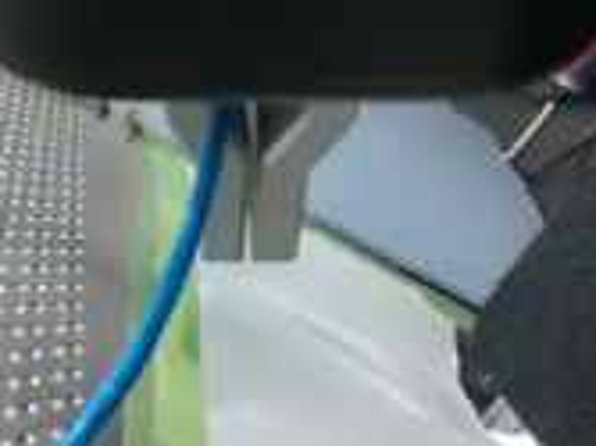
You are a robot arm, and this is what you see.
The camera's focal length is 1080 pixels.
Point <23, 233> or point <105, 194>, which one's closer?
point <23, 233>

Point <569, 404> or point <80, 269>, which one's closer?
point <80, 269>

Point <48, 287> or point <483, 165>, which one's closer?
point <48, 287>

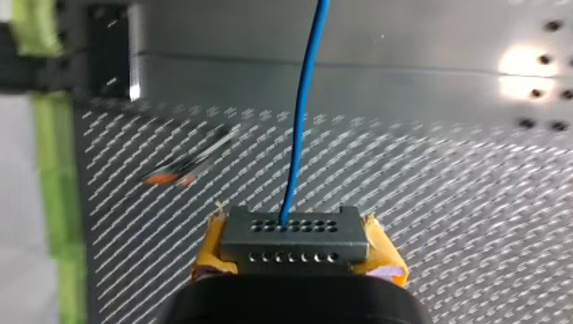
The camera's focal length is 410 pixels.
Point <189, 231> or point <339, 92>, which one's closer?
point <339, 92>

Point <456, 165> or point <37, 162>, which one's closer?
point <456, 165>

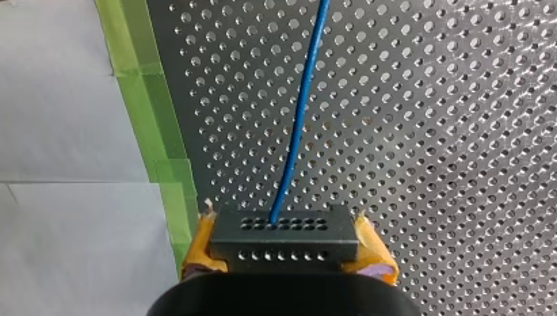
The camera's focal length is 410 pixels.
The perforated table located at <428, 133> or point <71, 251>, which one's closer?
the perforated table located at <428, 133>

